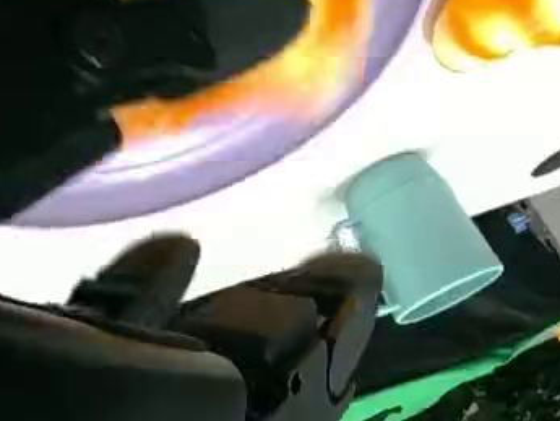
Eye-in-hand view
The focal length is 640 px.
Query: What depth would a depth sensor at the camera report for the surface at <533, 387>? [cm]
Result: Around 394.2 centimetres.
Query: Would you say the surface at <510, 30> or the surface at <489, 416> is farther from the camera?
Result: The surface at <489, 416>.
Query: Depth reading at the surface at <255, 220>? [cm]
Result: Around 42.3 centimetres.
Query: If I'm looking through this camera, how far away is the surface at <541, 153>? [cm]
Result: Around 55.7 centimetres.
